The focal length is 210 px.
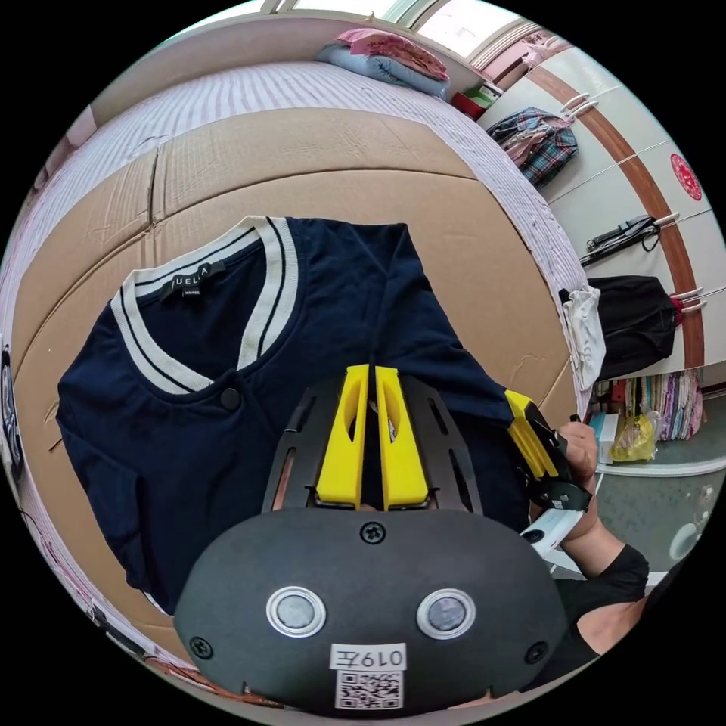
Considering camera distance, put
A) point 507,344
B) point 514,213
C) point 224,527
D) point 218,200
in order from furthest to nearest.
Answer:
point 514,213
point 507,344
point 218,200
point 224,527

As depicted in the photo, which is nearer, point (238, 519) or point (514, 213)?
point (238, 519)

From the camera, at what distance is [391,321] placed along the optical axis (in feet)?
0.825

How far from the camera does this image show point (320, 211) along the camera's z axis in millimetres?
250

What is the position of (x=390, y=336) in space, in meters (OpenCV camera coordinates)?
(0.029, -0.038, 0.250)

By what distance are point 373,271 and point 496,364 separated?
0.254m

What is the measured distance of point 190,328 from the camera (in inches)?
6.94

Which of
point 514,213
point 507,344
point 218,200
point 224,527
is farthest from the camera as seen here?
point 514,213

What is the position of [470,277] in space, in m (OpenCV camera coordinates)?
(0.185, -0.161, 0.332)

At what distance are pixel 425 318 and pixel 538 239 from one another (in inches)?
30.47

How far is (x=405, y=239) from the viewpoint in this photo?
269 millimetres

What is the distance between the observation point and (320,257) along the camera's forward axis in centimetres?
23.3

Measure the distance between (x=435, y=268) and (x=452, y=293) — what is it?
4.8 cm

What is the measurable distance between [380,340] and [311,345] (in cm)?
7.8

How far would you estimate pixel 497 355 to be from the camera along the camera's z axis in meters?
0.331

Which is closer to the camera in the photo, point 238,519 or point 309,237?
point 238,519

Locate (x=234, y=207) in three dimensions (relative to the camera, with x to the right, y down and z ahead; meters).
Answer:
(-0.183, -0.222, 0.211)

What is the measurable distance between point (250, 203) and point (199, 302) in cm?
16.4

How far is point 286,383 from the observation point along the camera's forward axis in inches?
8.06

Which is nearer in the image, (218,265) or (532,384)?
(218,265)

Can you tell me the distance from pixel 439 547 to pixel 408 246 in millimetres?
317

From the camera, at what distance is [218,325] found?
0.187 m

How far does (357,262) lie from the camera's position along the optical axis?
9.94 inches
